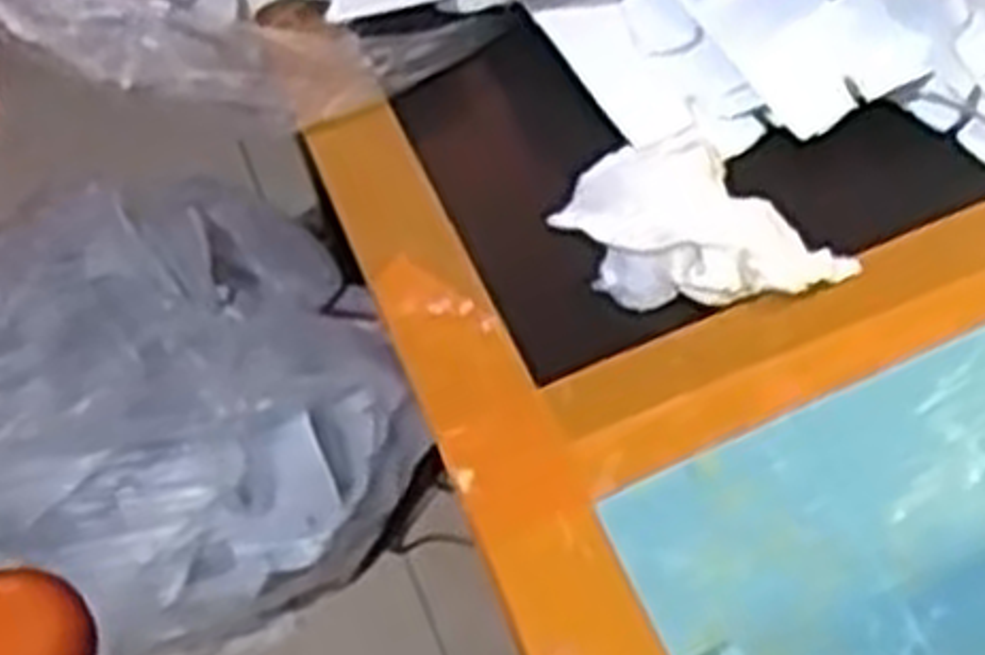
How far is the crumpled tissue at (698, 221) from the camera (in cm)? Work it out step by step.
Opposite edges: (554, 216), (859, 269)
Actual size ≈ 9.5 cm
Size in the image = √((859 − 554)² + (269 − 216)²) = 310 px
Focal length ≈ 1590 px
Distance from the camera = focal length × actual size / size in the image = 1590 × 9.5 / 310 = 48.7 cm
